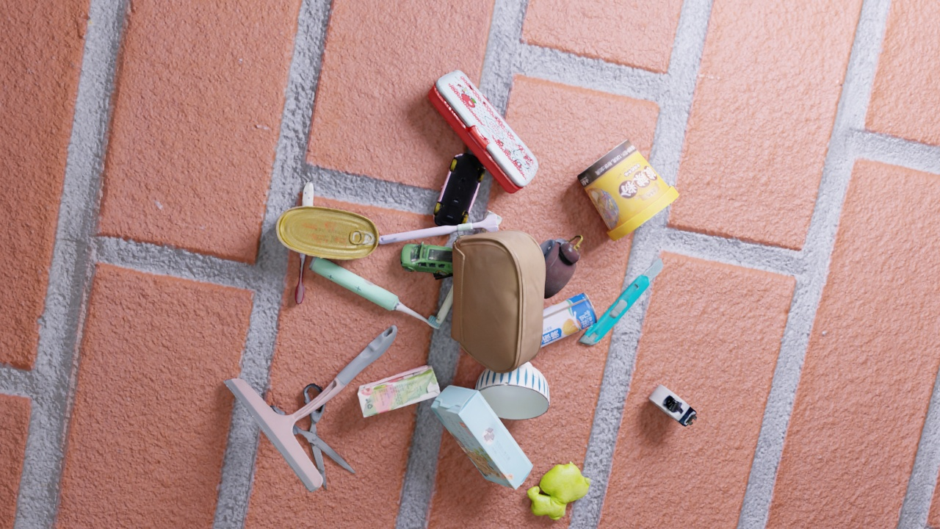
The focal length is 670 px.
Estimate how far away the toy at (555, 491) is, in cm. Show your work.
Opposite edges: (533, 514), (579, 470)
Actual size ≈ 10.4 cm
Size in the image = √((579 − 533)² + (514 − 470)²) = 64 px
Depth = focal length × actual size ÷ size in the image = 670 × 10.4 ÷ 64 = 108.9 cm
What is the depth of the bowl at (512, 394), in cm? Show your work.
Opposite edges: (475, 388), (549, 388)
Actual size ≈ 11.4 cm
Size in the image = 549 − 475 = 74 px
Depth = focal length × actual size ÷ size in the image = 670 × 11.4 ÷ 74 = 103.2 cm
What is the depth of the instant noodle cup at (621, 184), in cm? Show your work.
Opposite edges: (608, 234), (674, 186)
Actual size ≈ 12.3 cm
Size in the image = √((674 − 608)² + (234 − 186)²) = 82 px
Depth = focal length × actual size ÷ size in the image = 670 × 12.3 ÷ 82 = 100.5 cm
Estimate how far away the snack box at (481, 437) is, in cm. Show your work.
Opposite edges: (445, 388), (519, 487)
Actual size ≈ 18.8 cm
Size in the image = √((519 − 445)² + (487 − 388)²) = 124 px
Depth = focal length × actual size ÷ size in the image = 670 × 18.8 ÷ 124 = 101.6 cm
